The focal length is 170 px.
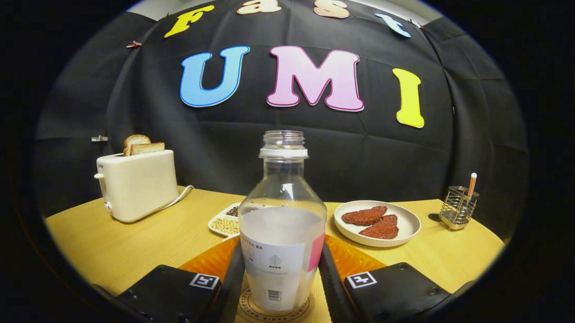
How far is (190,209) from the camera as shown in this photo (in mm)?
364

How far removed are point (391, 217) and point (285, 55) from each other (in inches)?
26.33

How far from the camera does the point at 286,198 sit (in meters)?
0.097

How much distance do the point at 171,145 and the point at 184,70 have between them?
15.54 inches

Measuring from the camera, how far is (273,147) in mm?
100

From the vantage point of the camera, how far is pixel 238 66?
53.4 centimetres

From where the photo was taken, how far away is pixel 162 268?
0.190 ft

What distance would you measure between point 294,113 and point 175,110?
19.59 inches

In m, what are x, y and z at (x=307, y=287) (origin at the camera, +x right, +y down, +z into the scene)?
(0.016, 0.115, 0.100)

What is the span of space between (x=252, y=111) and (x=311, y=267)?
1.838ft

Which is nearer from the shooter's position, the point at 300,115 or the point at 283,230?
the point at 283,230

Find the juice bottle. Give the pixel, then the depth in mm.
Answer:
(282, 222), 90 mm

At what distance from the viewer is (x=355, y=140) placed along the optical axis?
0.555 m

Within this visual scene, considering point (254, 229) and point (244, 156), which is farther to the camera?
point (244, 156)

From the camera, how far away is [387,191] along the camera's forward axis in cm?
58.0

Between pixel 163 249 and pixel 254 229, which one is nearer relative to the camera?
pixel 254 229

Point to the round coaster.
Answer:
(275, 318)

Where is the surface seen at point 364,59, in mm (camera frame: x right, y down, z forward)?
(305, -466, 504)

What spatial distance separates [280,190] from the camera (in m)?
0.099
